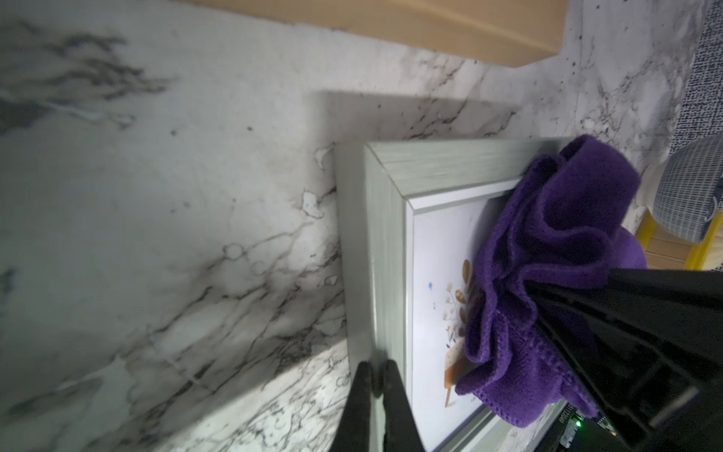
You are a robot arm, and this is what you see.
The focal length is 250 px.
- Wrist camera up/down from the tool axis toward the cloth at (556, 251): up
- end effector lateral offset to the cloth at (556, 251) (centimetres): 8.0 right
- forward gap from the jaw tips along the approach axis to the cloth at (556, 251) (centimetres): 2.8
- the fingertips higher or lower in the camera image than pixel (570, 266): lower
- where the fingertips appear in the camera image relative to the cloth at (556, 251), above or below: below
